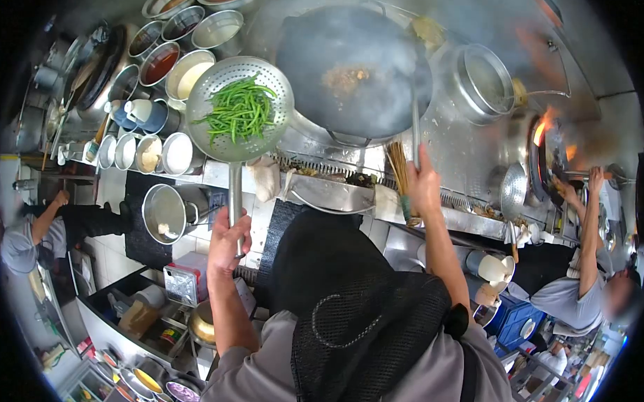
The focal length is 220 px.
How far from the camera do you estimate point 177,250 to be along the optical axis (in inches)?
52.64

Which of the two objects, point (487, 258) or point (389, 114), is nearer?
point (389, 114)

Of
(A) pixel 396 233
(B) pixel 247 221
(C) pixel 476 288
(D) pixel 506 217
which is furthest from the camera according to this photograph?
(A) pixel 396 233

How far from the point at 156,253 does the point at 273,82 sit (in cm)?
167.1

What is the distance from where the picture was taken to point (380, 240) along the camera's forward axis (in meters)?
1.359

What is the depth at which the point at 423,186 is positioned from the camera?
41.0 centimetres

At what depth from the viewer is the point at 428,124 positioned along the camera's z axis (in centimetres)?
70.7

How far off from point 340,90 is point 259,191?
0.389 meters

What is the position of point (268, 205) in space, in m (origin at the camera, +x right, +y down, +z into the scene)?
(-0.361, 0.027, 1.429)

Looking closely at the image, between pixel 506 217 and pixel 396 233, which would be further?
pixel 396 233

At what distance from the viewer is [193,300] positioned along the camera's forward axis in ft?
3.423

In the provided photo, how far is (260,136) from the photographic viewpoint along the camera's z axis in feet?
1.522

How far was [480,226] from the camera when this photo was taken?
0.710 metres

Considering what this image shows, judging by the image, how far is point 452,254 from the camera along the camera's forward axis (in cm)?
36.3

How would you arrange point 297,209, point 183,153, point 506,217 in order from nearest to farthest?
1. point 183,153
2. point 506,217
3. point 297,209

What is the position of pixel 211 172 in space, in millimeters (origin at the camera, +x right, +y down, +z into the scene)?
(-336, -88, 591)

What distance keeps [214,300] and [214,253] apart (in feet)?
0.306

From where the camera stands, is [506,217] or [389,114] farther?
[506,217]

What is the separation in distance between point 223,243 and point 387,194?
481mm

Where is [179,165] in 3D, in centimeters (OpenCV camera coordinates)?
(-40.1, -9.9, 50.2)

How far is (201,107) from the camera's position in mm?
390

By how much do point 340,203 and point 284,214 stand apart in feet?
2.712

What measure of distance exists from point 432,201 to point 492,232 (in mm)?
631
